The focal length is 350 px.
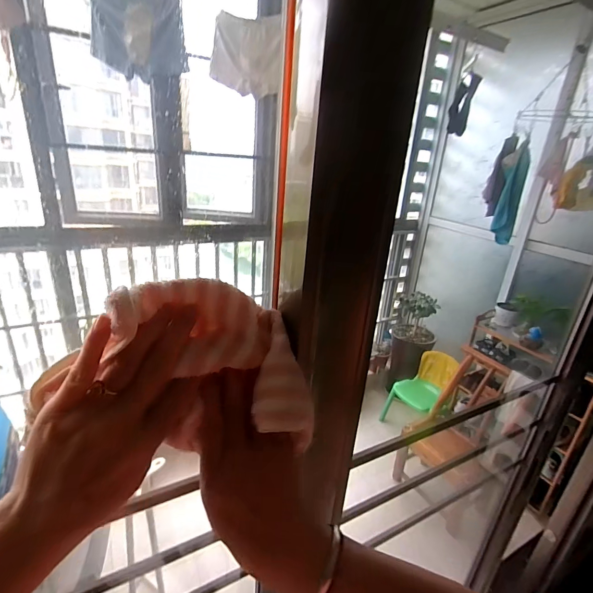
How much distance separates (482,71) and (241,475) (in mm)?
2497

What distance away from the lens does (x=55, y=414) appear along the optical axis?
0.225 metres

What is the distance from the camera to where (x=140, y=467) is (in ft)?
0.796

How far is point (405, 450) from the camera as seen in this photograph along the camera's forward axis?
1.826 metres

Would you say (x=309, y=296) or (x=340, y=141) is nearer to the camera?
(x=340, y=141)

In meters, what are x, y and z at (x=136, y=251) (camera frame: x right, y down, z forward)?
(-0.763, -0.217, 1.686)

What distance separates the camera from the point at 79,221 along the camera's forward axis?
5.736ft

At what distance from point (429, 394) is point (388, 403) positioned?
305mm

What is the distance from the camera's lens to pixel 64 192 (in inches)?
64.22

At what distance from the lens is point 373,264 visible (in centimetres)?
29.1

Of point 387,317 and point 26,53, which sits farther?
point 387,317

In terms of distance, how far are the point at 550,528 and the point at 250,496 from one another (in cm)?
154.4

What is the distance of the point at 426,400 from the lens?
2.066 meters

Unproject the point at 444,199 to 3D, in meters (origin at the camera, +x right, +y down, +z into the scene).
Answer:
(0.940, -0.616, 2.247)

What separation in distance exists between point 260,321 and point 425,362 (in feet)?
7.225

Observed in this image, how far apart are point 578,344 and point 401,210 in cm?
196.2

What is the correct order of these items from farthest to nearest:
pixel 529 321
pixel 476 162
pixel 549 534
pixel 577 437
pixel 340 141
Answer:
pixel 476 162, pixel 529 321, pixel 577 437, pixel 549 534, pixel 340 141

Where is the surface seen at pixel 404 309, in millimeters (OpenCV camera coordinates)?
(728, 86, 2373)

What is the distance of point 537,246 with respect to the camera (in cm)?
181.8

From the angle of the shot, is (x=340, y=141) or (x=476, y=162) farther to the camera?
(x=476, y=162)

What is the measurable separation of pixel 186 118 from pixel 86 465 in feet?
5.700

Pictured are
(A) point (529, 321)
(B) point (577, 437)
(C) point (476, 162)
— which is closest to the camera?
(B) point (577, 437)

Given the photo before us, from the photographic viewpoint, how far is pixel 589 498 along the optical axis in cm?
115.0
